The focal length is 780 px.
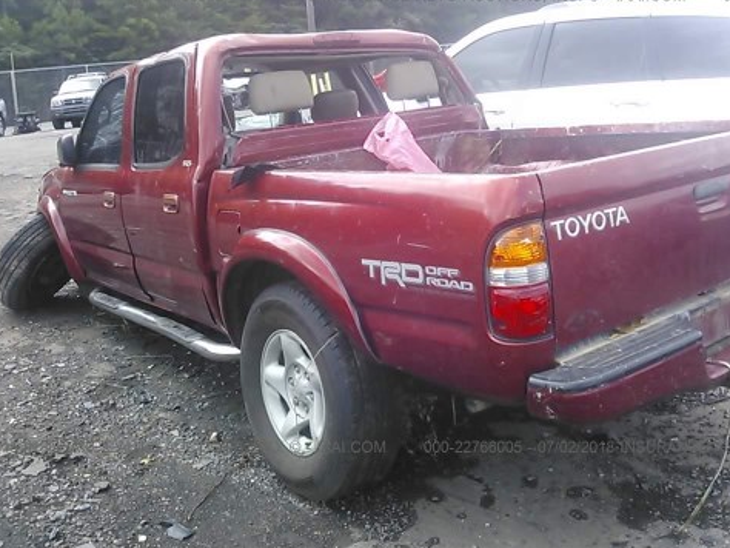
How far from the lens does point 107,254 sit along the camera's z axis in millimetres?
4575

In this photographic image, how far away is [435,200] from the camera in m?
2.29

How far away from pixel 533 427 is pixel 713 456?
0.76 metres

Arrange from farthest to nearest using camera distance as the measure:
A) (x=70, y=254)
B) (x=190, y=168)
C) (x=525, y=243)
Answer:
1. (x=70, y=254)
2. (x=190, y=168)
3. (x=525, y=243)

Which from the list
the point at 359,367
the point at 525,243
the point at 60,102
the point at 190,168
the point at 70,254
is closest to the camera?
the point at 525,243

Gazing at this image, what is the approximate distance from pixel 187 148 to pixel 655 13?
12.0ft

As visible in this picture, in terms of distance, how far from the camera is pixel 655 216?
239 centimetres

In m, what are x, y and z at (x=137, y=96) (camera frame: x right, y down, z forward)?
(-1.15, -0.90, 4.03)

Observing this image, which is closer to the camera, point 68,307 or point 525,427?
point 525,427

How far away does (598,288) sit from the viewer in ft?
7.44

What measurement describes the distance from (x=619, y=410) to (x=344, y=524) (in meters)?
1.18

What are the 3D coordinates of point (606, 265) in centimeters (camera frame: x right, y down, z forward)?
(71, -3, 227)

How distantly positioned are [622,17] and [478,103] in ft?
6.11

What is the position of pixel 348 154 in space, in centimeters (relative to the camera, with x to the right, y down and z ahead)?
(-8, -57, 371)

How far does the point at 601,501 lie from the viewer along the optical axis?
2868mm

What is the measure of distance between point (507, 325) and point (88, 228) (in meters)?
3.29

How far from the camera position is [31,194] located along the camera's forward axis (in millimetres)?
10519

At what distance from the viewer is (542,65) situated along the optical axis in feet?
19.5

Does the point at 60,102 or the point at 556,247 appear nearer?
the point at 556,247

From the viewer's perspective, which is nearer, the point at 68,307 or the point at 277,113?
the point at 277,113

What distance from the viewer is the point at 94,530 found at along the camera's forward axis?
2989 mm

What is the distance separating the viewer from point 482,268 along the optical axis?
2.17 m

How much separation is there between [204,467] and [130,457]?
1.22 ft
